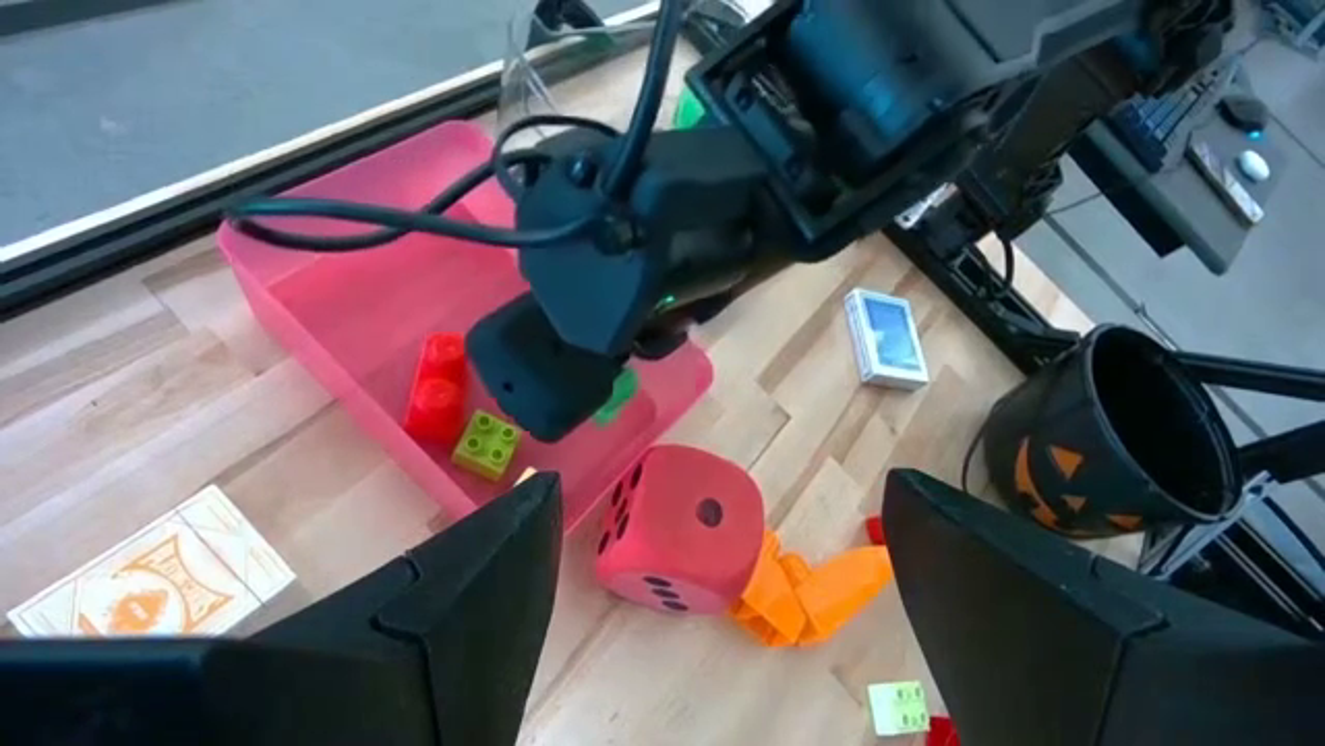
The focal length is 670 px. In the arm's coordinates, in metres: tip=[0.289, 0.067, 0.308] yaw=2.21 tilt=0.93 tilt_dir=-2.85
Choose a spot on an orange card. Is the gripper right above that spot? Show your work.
Orange card: pixel (195, 570)
Where the gripper would land: (447, 674)
Offset right in the image ≈ -0.130 m
Offset up in the image ≈ 0.040 m
Image right, in the arm's axes = (cos(yaw), sin(yaw)) = (cos(2.21), sin(2.21)) = (-0.597, 0.803)
Image up, in the arm's axes = (-sin(yaw), cos(yaw)) = (-0.803, -0.597)
Move = offset right × image right + offset up × image up = -0.130 × (-0.597, 0.803) + 0.040 × (-0.803, -0.597) = (0.045, -0.128) m
Goal = tip + move = (0.289, 0.067) + (0.045, -0.128) = (0.334, -0.061) m
Length of the move = √(0.045² + (-0.128)²) = 0.136 m
Lined up (within 0.02 m)? 0.136 ≥ 0.02, so no
